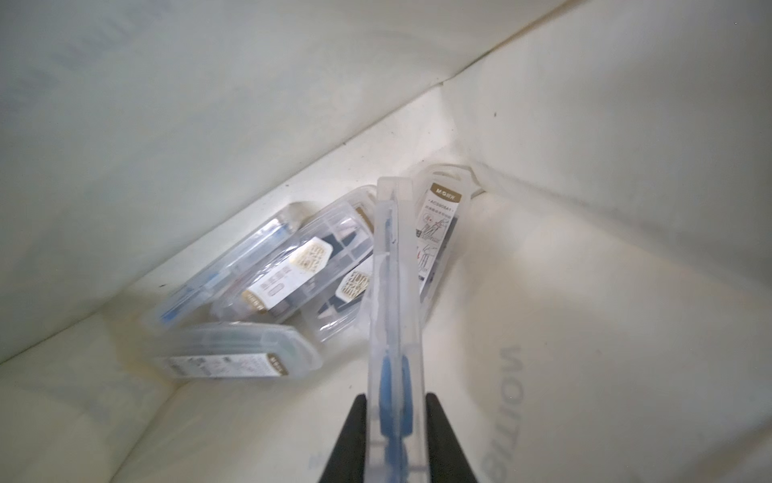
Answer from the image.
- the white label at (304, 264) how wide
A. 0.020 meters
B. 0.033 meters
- A.
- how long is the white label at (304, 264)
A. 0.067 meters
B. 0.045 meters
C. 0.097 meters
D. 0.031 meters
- A.
